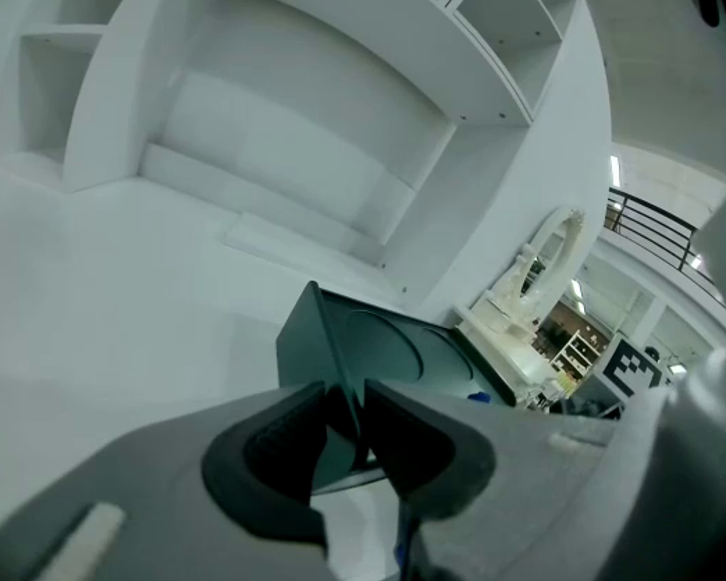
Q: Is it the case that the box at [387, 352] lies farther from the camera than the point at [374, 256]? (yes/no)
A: No.
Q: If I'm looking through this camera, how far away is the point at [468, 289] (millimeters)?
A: Depth: 915 mm.
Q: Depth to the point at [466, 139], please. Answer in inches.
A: Depth: 17.9 in.
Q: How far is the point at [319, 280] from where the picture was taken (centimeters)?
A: 36.8 cm or so.
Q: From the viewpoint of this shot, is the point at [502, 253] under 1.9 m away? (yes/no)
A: Yes.
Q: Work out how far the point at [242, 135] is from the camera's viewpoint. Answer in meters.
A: 0.356 m or so.
